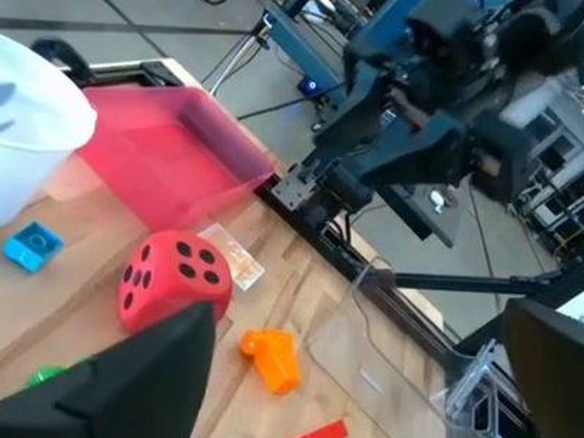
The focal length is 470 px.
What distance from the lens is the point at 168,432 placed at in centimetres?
8.2

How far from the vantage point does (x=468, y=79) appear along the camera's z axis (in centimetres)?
33.8

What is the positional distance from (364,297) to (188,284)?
0.44 metres

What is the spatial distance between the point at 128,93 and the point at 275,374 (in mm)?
396

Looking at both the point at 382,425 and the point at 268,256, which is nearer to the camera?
the point at 382,425

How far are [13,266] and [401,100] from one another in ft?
1.17

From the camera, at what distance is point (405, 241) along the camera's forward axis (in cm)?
325.6

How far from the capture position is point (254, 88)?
11.906ft

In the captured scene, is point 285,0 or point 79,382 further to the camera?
point 285,0

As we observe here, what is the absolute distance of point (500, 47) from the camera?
0.36 metres

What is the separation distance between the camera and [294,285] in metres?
0.68

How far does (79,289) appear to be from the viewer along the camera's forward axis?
0.44 metres

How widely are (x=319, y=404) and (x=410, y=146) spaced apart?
1.139 ft

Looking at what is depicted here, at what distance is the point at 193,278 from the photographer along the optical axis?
0.42 m

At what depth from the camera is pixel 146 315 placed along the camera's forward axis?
41.9 centimetres

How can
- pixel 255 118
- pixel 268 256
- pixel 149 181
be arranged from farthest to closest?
pixel 255 118 > pixel 268 256 > pixel 149 181

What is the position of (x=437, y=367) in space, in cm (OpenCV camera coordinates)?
(25.5, 26.0, 78.9)

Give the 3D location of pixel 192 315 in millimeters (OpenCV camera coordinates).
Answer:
(-20, 20, 96)

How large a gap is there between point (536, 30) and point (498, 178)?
0.11 m

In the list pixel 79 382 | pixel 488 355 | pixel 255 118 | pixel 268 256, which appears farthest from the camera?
pixel 255 118

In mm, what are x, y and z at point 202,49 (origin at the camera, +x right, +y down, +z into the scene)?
(-683, -1302, 3658)

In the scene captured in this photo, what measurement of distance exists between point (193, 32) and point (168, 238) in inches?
147.35
